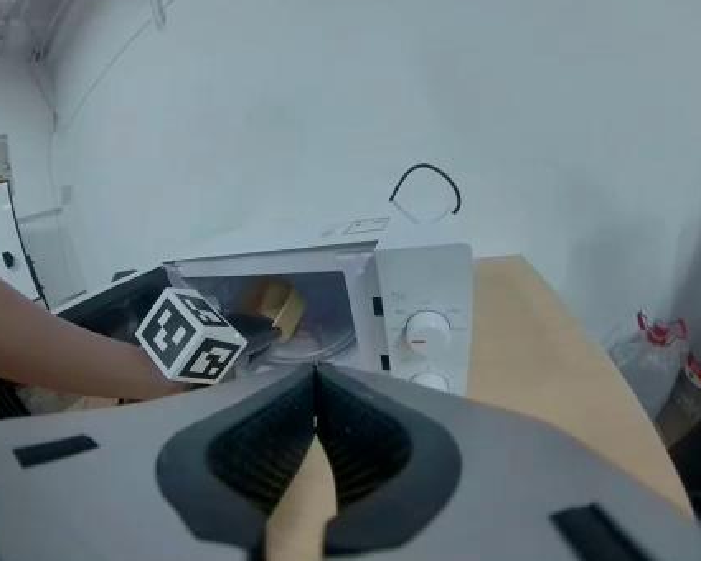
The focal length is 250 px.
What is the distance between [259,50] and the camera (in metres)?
0.584

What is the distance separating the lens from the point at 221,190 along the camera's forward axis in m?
0.850

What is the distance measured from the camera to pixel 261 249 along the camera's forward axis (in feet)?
0.931

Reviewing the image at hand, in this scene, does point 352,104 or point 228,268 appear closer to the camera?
point 228,268

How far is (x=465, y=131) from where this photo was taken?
59.1 centimetres

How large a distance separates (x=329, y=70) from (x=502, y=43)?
515 mm

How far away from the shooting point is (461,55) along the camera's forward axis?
0.496m

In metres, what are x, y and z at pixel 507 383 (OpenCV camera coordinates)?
(0.228, 0.155, 0.335)

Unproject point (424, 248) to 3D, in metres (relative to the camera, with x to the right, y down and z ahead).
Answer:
(0.059, -0.025, 0.195)

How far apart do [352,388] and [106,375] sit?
0.858 ft

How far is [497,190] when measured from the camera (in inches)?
25.30

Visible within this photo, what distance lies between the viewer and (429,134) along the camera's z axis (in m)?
0.618

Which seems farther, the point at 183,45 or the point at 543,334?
the point at 183,45

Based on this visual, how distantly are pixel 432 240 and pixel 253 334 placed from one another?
266 millimetres

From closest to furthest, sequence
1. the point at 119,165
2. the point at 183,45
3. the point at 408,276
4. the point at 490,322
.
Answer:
1. the point at 408,276
2. the point at 490,322
3. the point at 183,45
4. the point at 119,165

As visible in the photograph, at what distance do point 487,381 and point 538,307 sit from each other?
0.241 m

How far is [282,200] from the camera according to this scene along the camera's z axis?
80.9cm
